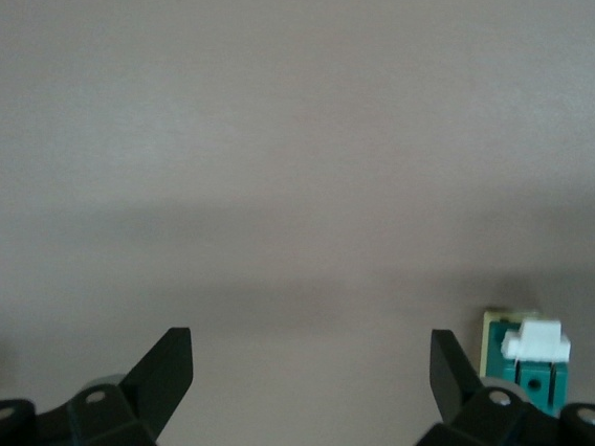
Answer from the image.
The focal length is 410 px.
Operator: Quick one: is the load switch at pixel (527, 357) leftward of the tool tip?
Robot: No.
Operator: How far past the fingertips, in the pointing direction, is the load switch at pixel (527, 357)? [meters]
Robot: Approximately 0.090 meters.
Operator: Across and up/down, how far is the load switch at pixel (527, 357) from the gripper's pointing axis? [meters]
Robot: Right: 0.132 meters and down: 0.047 meters.
